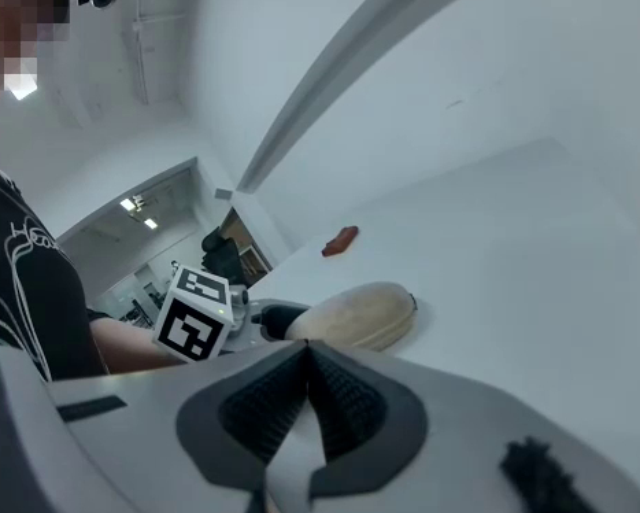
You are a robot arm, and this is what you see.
[INFO] closest between pixel (422, 122) and pixel (270, 141): Pixel (422, 122)
[INFO] pixel (267, 192) rearward offset from pixel (431, 169): 1.25 m
[INFO] depth to pixel (174, 196): 4.12 m
[INFO] sensor-to-pixel (307, 416) distance: 0.20 m
[INFO] pixel (208, 170) z-depth: 2.09 m
[INFO] Distance (pixel (267, 192), pixel (431, 169)): 1.66 m
